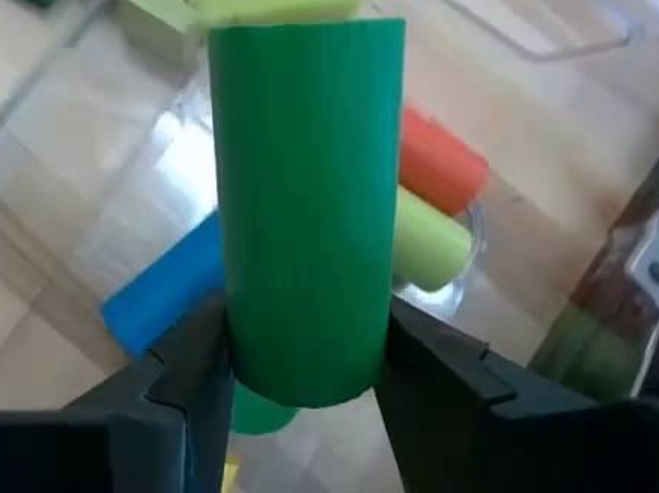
1. What does the green cylinder at (306, 78) measure across? Answer in cm.
2.8 centimetres.
2. Estimate the camera's range to the green cylinder at (306, 78). Answer in cm.
6.6 centimetres.
3. Looking at this picture, how long is the green cylinder at (306, 78)? Answer in cm.
6.0 centimetres.
